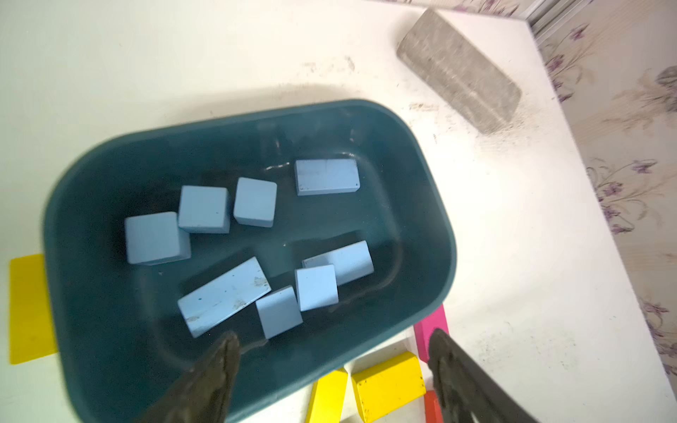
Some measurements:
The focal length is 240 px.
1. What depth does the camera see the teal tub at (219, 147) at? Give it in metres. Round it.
The depth is 0.19 m.
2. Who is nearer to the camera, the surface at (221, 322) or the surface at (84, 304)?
Pretty sure it's the surface at (84, 304).
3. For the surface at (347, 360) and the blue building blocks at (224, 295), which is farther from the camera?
The blue building blocks at (224, 295) lies farther out.
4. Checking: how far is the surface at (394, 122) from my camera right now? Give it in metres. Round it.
About 0.21 m from the camera.
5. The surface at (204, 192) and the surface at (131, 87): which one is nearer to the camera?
The surface at (204, 192), I think.
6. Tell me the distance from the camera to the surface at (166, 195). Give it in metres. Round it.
Roughly 0.20 m.
